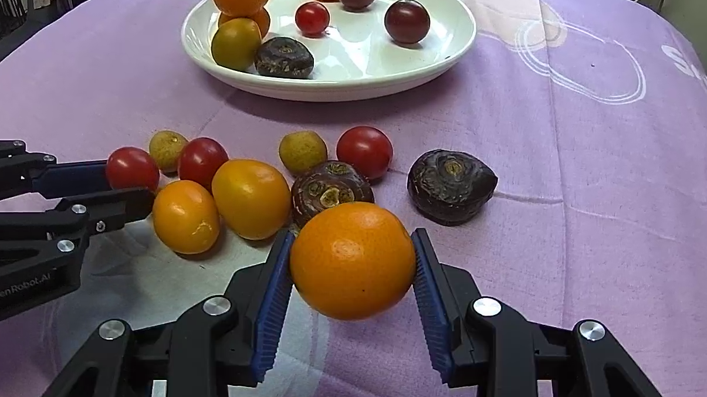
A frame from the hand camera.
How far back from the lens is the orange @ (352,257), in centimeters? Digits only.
9.5
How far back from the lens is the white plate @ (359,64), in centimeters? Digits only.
27.9
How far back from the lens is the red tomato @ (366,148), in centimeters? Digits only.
19.3
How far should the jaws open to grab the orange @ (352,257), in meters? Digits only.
0.037
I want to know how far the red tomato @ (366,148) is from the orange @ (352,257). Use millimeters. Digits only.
102
